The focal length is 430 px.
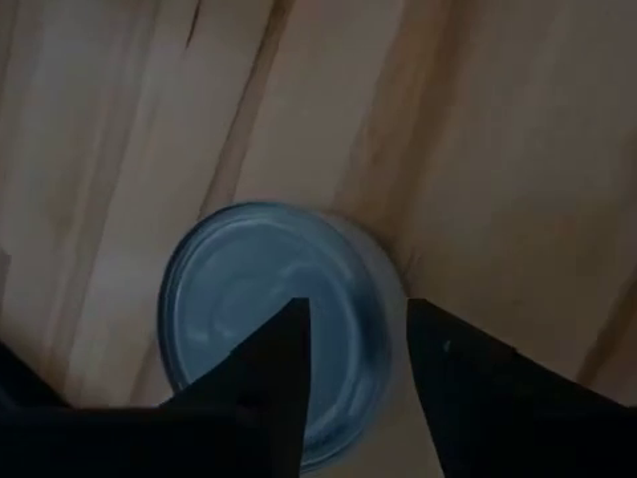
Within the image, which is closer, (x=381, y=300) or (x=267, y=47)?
(x=381, y=300)

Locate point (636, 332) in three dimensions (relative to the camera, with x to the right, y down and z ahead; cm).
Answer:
(8.9, 2.6, 11.8)

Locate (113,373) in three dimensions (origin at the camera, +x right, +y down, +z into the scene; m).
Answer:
(-0.104, 0.068, 0.217)

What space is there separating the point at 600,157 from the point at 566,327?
0.050 m

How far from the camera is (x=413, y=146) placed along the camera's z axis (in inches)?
5.69

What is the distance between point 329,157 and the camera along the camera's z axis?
0.159 meters

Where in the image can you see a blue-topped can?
(255, 319)

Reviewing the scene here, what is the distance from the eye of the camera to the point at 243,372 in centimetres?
6.6

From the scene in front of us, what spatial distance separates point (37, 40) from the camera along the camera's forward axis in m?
0.235

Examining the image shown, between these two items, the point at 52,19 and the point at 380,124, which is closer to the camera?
the point at 380,124

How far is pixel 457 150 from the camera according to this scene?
13.8 centimetres

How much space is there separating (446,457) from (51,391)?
9.36 inches

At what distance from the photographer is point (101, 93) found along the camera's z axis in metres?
0.214

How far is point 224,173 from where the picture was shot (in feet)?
0.592

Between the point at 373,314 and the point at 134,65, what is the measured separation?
0.544 ft

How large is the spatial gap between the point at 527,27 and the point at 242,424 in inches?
5.36

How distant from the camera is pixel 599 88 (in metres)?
0.120

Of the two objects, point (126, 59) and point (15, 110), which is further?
point (15, 110)
